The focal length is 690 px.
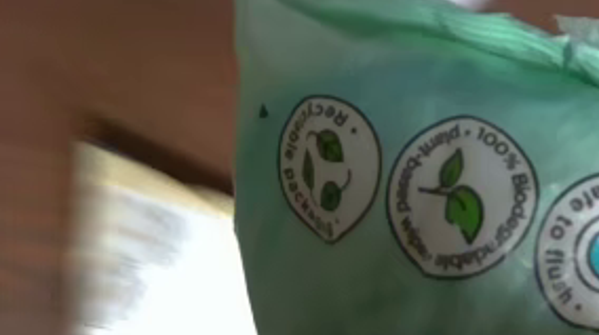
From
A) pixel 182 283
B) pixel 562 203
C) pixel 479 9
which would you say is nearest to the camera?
pixel 562 203

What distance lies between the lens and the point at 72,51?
395 millimetres

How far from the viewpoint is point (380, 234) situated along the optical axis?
0.070 m

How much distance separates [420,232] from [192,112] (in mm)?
352

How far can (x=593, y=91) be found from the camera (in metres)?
0.067

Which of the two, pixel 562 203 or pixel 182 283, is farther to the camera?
pixel 182 283

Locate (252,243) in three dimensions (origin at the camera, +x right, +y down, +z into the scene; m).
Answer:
(-0.005, 0.008, 0.077)

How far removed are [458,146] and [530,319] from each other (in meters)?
0.019

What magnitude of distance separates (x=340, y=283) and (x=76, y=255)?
12.96 inches

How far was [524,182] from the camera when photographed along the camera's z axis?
0.066 meters

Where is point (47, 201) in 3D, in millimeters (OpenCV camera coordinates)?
(-129, 17, 377)

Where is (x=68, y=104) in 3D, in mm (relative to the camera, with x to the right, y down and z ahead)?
(-123, -34, 390)

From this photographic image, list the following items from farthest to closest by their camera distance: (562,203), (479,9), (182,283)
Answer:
(479,9) > (182,283) > (562,203)

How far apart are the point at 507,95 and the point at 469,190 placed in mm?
11

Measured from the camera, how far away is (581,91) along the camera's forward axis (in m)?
0.067

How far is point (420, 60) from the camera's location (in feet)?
0.234

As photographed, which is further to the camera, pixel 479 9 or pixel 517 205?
pixel 479 9

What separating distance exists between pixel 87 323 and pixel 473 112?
295 millimetres

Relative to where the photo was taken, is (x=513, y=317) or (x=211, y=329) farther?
(x=211, y=329)

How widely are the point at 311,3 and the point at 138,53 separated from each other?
0.345 metres

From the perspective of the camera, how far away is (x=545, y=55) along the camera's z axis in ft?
0.225

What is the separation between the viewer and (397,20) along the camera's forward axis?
0.073 m

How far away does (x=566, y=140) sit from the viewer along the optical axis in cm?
6.5
